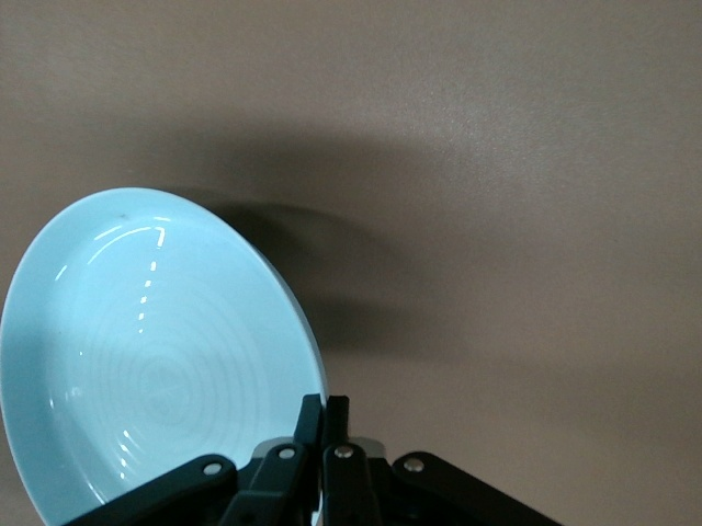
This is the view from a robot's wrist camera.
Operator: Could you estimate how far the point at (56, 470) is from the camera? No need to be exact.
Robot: 8 inches.
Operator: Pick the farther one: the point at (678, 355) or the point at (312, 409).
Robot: The point at (678, 355).
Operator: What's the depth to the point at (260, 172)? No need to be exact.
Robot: 8 inches.
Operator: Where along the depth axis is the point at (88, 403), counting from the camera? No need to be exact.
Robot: 8 inches.
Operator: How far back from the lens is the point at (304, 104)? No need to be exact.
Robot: 8 inches.
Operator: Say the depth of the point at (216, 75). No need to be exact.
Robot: 8 inches.
